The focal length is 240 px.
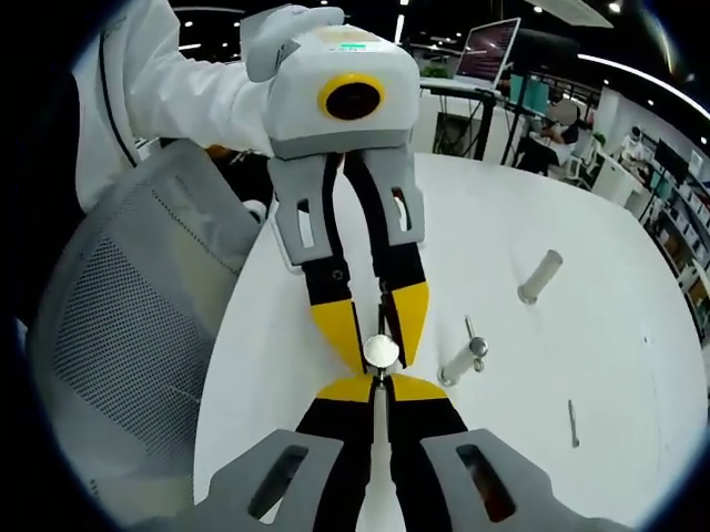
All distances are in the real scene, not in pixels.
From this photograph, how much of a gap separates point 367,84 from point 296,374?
19.2cm

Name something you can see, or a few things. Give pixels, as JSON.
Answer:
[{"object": "thin cotter pin", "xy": [381, 380]}]

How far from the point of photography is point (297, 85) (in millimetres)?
70

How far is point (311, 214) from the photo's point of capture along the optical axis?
4.53 inches

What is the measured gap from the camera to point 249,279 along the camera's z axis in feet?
0.762

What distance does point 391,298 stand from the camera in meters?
0.122

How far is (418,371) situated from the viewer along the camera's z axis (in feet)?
0.571

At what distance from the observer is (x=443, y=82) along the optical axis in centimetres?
44.1

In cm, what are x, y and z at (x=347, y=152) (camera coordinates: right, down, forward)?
(-1.3, -7.2, 12.9)

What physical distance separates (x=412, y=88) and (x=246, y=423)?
0.237 m

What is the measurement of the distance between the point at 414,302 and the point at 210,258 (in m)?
0.232

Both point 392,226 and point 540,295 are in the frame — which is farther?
point 540,295

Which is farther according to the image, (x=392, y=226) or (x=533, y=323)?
(x=533, y=323)

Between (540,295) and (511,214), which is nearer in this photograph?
(540,295)

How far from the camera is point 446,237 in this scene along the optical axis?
28.0 centimetres

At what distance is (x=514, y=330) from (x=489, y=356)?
4.2cm

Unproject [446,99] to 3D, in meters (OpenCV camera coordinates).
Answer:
(0.610, -1.368, 1.434)

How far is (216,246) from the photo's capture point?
23.5 centimetres
